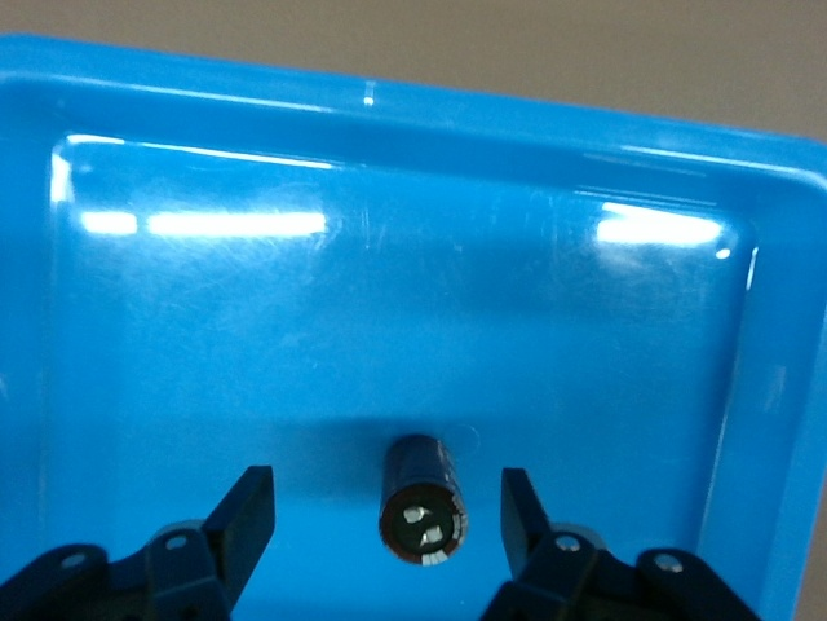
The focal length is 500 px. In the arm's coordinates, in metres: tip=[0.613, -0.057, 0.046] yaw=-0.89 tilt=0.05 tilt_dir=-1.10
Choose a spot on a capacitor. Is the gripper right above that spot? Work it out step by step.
Capacitor: at (423, 518)
Going straight down, the gripper lands at: (386, 505)
Offset right in the image ≈ 0.012 m
Offset up in the image ≈ -0.003 m
Image right, in the arm's axes = (cos(yaw), sin(yaw)) = (cos(-0.89), sin(-0.89)) = (0.629, -0.777)
Image up, in the arm's axes = (-sin(yaw), cos(yaw)) = (0.777, 0.629)
Move = offset right × image right + offset up × image up = 0.012 × (0.629, -0.777) + (-0.003) × (0.777, 0.629) = (0.005, -0.011) m
New position = tip + move = (0.613, -0.057) + (0.005, -0.011) = (0.618, -0.068) m
Length of the move = √(0.005² + (-0.011)²) = 0.012 m
Lined up (within 0.02 m)? 0.012 < 0.02, so yes
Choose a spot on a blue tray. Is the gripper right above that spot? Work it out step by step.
Blue tray: at (291, 271)
Going straight down, the gripper lands at: (386, 505)
Offset right in the image ≈ -0.037 m
Offset up in the image ≈ 0.077 m
Image right, in the arm's axes = (cos(yaw), sin(yaw)) = (cos(-0.89), sin(-0.89)) = (0.629, -0.777)
Image up, in the arm's axes = (-sin(yaw), cos(yaw)) = (0.777, 0.629)
Move = offset right × image right + offset up × image up = -0.037 × (0.629, -0.777) + 0.077 × (0.777, 0.629) = (0.037, 0.077) m
New position = tip + move = (0.613, -0.057) + (0.037, 0.077) = (0.650, 0.020) m
Length of the move = √(0.037² + 0.077²) = 0.085 m
Lined up (within 0.02 m)? 0.085 ≥ 0.02, so no
